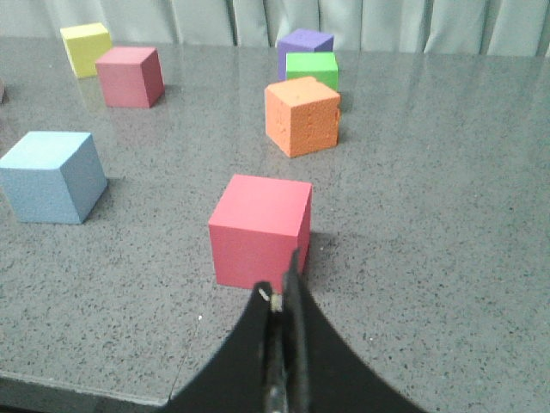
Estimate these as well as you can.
Would point (305, 389) be farther from the viewpoint than point (351, 329)? Return a boolean.
False

Would point (14, 327) be farther from the viewpoint than point (33, 200)? Return a boolean.
False

Would point (261, 96) be farther from the viewpoint than point (351, 288)? Return a boolean.
True

distance camera point (505, 329)
Measure in inches.
I'd say 11.1 inches.

Say how far point (505, 329) is from point (33, 200). Measure in inches.
approx 14.8 inches

Not the pixel distance, the real one: how far is point (351, 329) from point (14, 327) (inches)?
approx 9.1 inches

Estimate the real-world distance between point (261, 96) and point (351, 288). Measure in inches.
That's roughly 14.0 inches.

